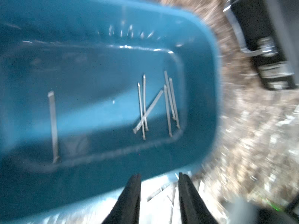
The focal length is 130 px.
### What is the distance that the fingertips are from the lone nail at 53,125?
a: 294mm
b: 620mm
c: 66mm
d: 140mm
d

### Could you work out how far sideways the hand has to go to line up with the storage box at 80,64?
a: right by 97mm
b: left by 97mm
b

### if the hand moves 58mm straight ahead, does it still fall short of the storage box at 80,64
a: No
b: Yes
b

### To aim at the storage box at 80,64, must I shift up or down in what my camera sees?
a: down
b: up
b

